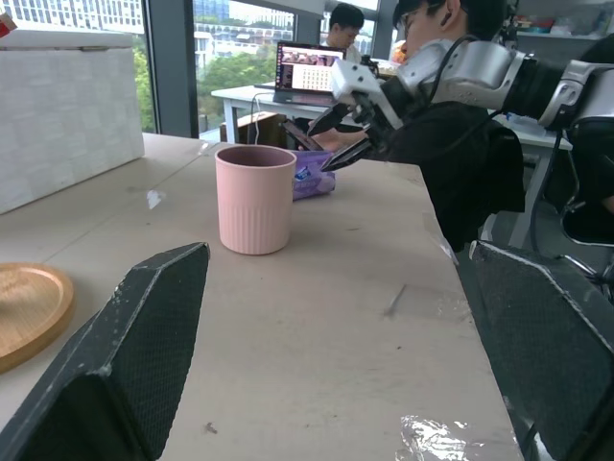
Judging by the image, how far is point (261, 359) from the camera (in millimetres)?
271

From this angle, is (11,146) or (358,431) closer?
(358,431)

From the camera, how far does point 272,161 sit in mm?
415

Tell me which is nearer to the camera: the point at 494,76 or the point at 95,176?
the point at 494,76

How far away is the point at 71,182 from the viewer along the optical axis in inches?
20.79

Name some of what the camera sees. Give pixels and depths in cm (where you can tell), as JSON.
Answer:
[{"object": "mug", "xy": [254, 198], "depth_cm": 36.3}, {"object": "person", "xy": [450, 125]}]

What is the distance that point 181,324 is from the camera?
0.081 metres

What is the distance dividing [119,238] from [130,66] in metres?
0.316

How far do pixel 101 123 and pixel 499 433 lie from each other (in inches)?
23.80

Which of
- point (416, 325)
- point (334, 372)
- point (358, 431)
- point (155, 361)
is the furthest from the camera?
point (416, 325)

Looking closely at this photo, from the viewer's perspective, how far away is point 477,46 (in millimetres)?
378

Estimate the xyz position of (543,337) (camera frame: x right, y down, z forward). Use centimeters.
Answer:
(4.3, 1.9, 6.9)

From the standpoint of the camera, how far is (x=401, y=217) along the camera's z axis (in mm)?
503

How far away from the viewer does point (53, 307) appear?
288 millimetres

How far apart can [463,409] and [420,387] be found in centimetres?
3.0

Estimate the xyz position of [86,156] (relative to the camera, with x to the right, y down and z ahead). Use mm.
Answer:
(-325, -111, 544)

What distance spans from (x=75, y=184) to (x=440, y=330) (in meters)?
0.518

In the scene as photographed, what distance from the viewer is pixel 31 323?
27.3cm
